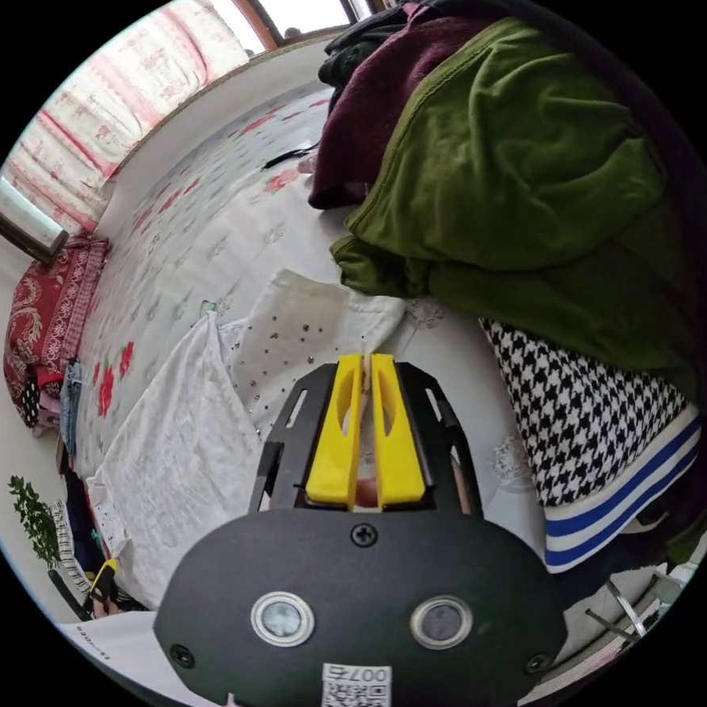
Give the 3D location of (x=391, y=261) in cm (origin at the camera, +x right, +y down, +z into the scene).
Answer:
(4.0, -9.7, 22.3)

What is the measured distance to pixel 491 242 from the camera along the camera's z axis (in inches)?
4.89

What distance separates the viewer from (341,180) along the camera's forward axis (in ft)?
0.759

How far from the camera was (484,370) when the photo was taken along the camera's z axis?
187mm

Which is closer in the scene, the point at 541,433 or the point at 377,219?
the point at 541,433

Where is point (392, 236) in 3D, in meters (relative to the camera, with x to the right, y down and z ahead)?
(0.034, -0.103, 0.181)

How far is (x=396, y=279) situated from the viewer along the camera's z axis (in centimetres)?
22.5

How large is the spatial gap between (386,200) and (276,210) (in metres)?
0.282

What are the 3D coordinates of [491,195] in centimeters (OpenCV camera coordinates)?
(8.6, -9.9, 10.4)

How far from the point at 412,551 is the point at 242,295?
1.130ft

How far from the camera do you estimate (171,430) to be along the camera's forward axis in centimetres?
26.3

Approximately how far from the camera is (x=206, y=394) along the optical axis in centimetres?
26.0

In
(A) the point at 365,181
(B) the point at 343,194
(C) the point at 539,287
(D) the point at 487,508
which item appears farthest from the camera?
(B) the point at 343,194

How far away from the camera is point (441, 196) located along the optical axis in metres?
0.127

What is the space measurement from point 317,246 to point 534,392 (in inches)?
11.79

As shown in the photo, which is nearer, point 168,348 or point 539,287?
point 539,287

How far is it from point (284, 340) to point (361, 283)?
101mm

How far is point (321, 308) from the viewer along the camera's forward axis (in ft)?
0.747

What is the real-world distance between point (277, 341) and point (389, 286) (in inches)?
5.17

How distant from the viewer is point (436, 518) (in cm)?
4.5

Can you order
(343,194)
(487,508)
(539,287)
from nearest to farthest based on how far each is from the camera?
(539,287) < (487,508) < (343,194)

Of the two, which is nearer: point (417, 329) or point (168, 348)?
point (417, 329)

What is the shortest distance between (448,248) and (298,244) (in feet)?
0.769
